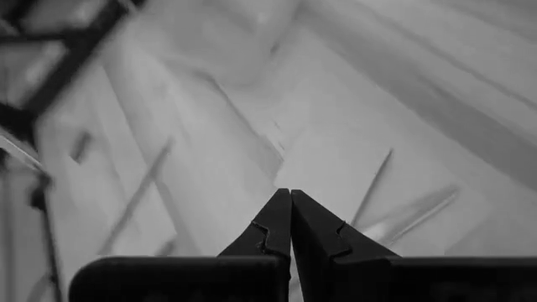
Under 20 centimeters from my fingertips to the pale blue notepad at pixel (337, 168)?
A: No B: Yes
B
